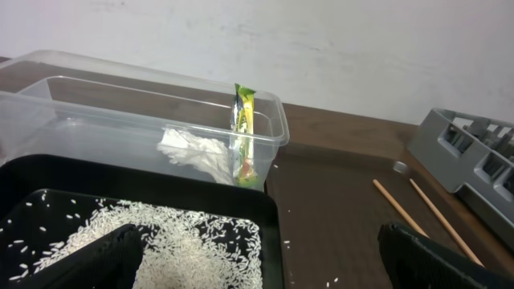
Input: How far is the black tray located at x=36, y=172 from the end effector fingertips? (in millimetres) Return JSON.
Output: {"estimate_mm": 283}
